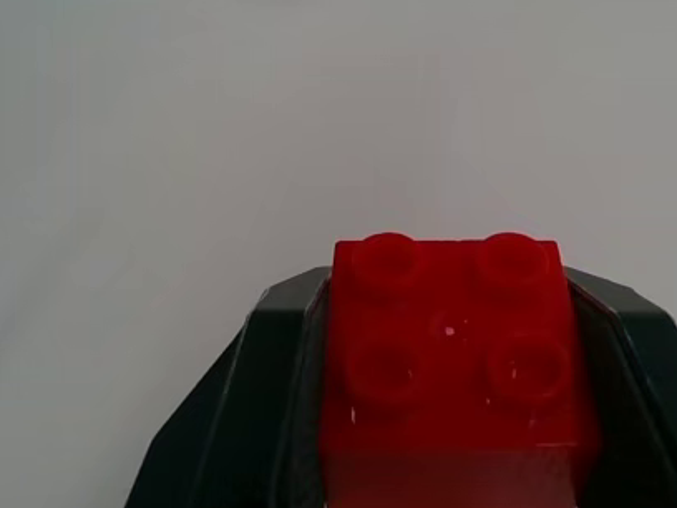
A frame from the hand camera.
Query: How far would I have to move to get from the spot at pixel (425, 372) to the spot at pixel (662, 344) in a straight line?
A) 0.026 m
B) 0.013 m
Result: A
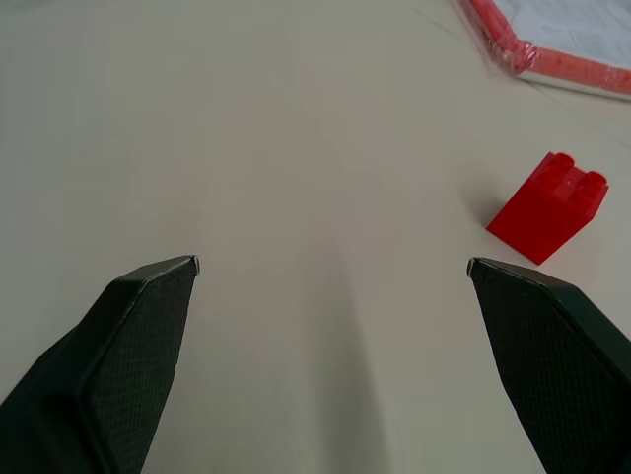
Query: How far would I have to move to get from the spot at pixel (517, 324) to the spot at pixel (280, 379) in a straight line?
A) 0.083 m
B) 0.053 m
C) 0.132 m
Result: A
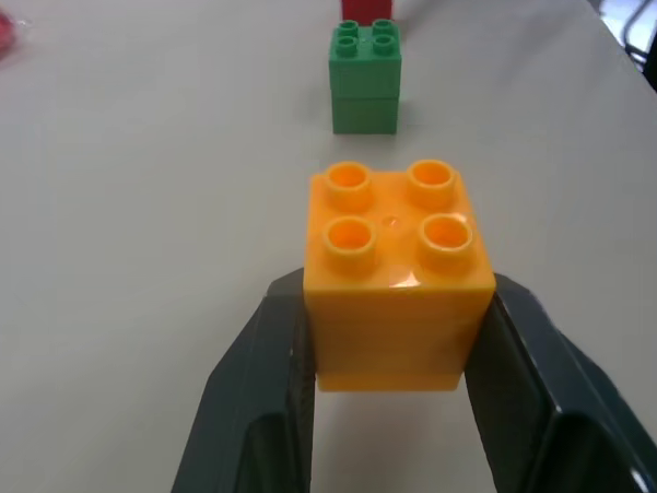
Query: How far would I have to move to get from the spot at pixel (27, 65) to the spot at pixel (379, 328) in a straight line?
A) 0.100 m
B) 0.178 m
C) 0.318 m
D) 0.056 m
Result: C
